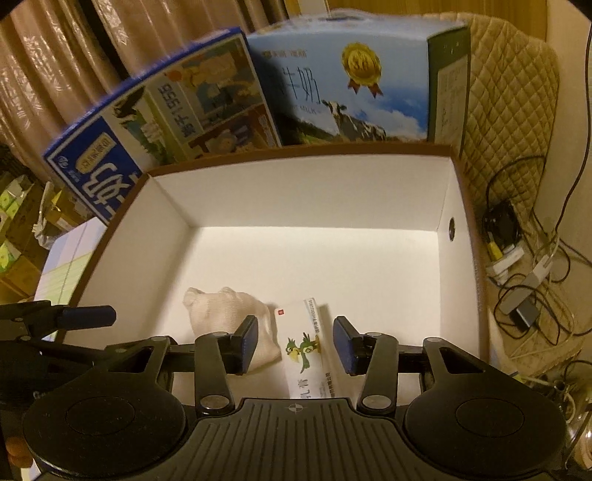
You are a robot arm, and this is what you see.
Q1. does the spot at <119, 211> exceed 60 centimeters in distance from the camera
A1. Nope

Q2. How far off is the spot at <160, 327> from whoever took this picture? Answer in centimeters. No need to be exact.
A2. Depth: 31 centimeters.

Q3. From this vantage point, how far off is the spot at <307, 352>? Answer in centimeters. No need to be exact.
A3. Roughly 23 centimeters from the viewpoint.

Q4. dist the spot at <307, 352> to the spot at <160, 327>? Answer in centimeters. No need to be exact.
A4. Around 20 centimeters.

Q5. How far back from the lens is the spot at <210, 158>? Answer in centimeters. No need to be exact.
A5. It's about 27 centimeters away.

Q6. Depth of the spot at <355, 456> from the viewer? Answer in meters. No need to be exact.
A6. I'd say 0.04 meters.

